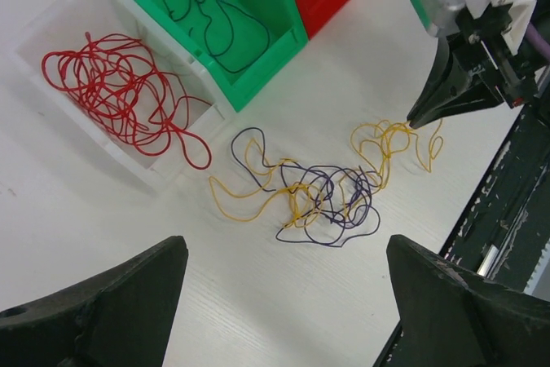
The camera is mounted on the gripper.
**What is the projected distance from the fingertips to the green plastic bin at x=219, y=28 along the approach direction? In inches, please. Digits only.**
13.4

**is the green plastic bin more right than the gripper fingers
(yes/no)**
No

